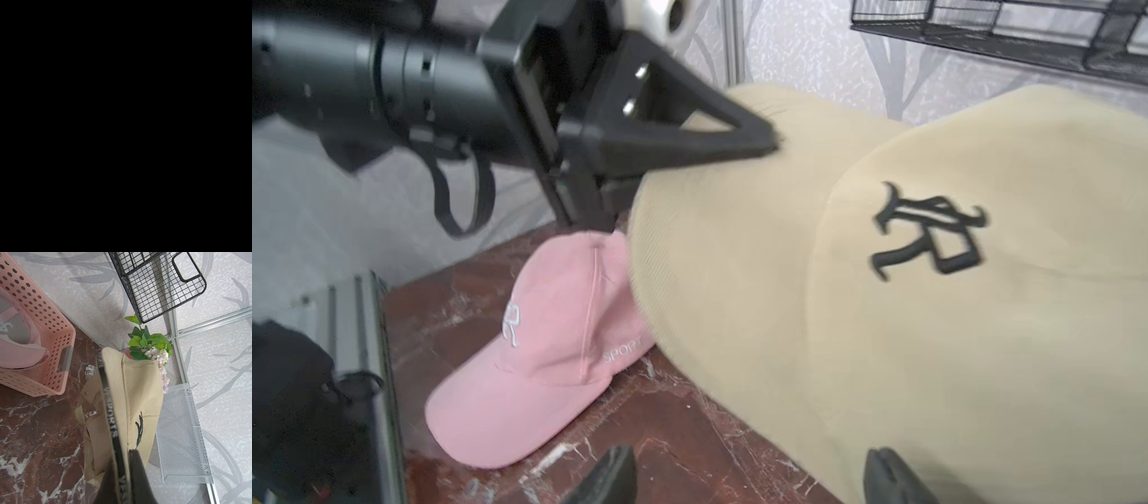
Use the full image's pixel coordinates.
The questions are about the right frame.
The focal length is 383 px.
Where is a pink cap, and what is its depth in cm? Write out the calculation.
Position in the image: (544, 361)
Edge pixels: (504, 311), (590, 403)
Apparent size = sqrt((590 - 504)**2 + (403 - 311)**2) = 126 px
Real size ~ 12.4 cm
Depth = focal length * real size / apparent size = 383 * 12.4 / 126 = 37.7 cm
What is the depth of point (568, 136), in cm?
14.5
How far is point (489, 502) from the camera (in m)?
0.343
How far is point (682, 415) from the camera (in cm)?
39.7
